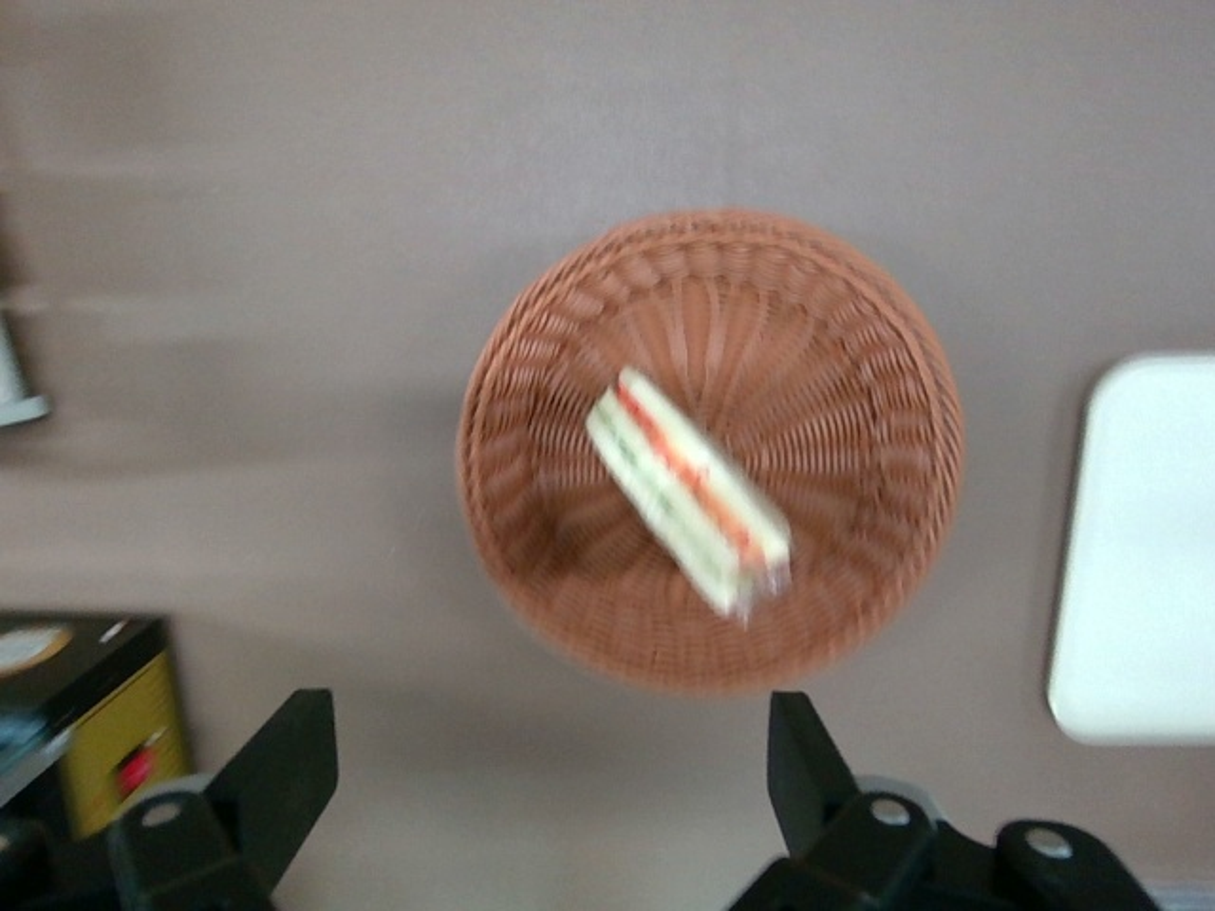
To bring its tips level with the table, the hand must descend 32.8 centimetres.
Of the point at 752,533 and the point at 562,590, the point at 752,533 is higher.
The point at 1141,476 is 0.0 centimetres above the table.
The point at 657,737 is 0.0 centimetres above the table.
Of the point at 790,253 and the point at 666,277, the point at 790,253 is higher.
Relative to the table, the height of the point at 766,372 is 1.5 centimetres.
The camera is 47.2 centimetres above the table.
